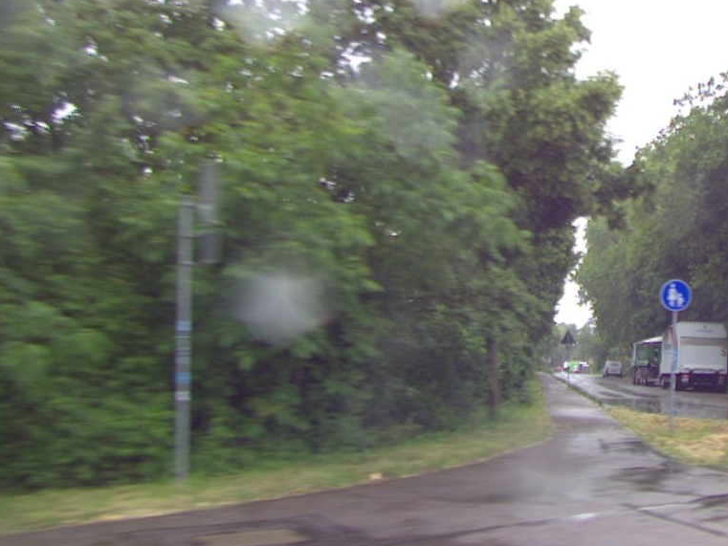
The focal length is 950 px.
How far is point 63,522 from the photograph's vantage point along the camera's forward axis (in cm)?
811

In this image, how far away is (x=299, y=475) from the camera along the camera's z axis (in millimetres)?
10331

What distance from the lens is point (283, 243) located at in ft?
34.7

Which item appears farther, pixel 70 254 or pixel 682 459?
pixel 682 459

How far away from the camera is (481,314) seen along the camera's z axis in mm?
16838

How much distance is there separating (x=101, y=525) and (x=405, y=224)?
5477mm

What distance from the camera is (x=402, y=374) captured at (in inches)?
737

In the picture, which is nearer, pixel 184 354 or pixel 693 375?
pixel 184 354

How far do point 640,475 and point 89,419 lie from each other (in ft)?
19.7

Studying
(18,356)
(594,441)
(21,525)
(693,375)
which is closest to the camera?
(21,525)

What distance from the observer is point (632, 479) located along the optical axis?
10166 mm

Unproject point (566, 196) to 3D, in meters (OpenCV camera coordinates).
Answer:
(4.77, -1.76, 22.16)

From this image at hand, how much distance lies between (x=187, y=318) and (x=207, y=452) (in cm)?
180

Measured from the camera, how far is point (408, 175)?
41.1 feet

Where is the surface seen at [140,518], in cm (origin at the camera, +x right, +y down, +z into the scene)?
(-181, 196, 811)

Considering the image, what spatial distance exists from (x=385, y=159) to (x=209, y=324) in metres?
3.32

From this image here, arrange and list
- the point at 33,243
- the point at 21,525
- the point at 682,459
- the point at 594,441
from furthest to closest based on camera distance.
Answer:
1. the point at 594,441
2. the point at 682,459
3. the point at 33,243
4. the point at 21,525

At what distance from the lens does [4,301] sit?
948 cm

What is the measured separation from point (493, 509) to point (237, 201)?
15.1 feet

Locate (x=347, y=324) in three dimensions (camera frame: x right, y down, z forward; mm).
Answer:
(-192, 661, 12762)

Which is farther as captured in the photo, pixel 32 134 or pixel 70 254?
pixel 32 134

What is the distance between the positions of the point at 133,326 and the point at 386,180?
11.6ft

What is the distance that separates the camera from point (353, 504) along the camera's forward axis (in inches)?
343
